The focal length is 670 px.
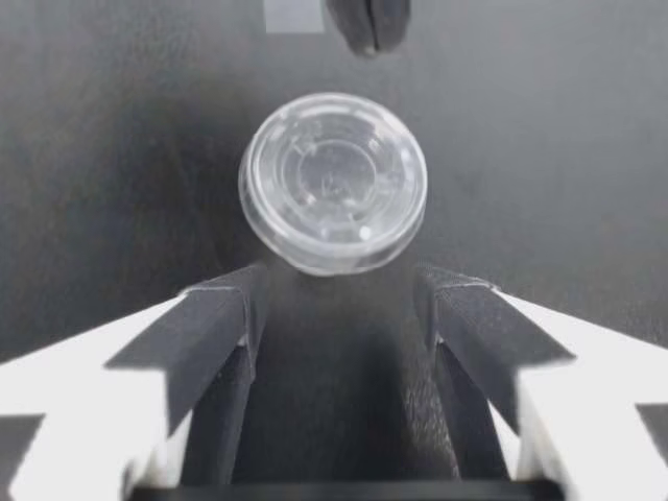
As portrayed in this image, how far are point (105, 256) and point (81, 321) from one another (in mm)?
18

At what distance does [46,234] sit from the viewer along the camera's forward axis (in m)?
0.168

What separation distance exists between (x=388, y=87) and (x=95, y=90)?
0.276 feet

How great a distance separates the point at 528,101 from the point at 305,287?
0.305ft

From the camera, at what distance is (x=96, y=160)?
7.00 inches

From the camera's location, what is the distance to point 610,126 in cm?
20.7

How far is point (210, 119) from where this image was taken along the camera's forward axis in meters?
0.188

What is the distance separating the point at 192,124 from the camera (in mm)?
186

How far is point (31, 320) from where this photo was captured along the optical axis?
159mm

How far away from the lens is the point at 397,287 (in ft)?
0.577

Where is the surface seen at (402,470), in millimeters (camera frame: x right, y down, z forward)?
(11, 53, 158)

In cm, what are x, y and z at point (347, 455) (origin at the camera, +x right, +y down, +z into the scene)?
(-0.2, 4.9, 15.8)

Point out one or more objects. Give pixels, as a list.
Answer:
- cup (333, 183)

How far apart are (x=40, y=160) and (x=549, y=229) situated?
0.459 feet

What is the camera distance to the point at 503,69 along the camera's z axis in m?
0.210
